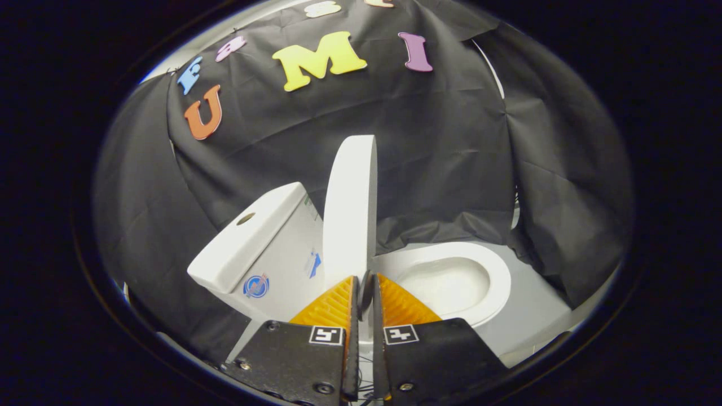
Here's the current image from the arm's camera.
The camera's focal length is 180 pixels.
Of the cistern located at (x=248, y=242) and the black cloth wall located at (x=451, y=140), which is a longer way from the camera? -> The black cloth wall.
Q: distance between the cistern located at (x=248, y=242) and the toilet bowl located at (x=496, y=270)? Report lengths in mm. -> Around 560 mm.
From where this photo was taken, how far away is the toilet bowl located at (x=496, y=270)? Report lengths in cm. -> Around 35.8 cm.
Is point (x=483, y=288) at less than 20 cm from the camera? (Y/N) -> N.
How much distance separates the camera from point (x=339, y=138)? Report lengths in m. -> Around 0.813 m.
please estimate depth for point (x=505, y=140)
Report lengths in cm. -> Around 64.9 cm.
